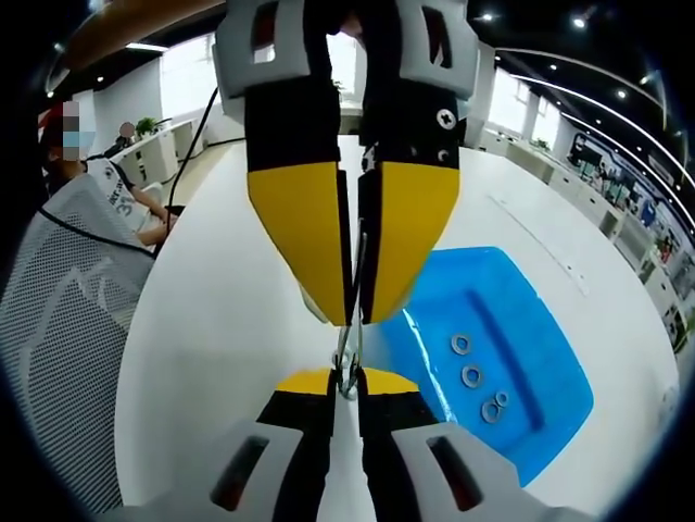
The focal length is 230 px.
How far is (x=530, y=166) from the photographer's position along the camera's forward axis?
6.551 feet

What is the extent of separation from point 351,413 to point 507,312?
0.150m

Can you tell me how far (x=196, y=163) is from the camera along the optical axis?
280.1 cm

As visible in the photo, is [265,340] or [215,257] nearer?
[265,340]

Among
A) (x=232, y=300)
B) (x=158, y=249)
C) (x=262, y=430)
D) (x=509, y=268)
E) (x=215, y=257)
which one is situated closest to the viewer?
(x=262, y=430)

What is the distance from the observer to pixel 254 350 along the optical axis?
0.151 meters

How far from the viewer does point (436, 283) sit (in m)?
0.179

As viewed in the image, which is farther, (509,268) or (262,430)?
(509,268)

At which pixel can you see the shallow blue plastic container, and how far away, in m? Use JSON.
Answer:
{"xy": [521, 306], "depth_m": 0.146}

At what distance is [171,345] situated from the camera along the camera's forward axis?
0.461 feet

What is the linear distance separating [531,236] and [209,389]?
0.473m

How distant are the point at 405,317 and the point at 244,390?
116 mm

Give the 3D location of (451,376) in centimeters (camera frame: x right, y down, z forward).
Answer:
(7.4, 8.0, 14.0)

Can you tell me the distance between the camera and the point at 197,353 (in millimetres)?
140

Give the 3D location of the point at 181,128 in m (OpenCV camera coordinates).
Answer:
(-2.792, -2.285, 2.550)

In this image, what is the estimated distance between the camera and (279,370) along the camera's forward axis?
142 mm

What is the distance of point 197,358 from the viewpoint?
0.138 meters

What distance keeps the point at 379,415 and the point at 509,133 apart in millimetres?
5578
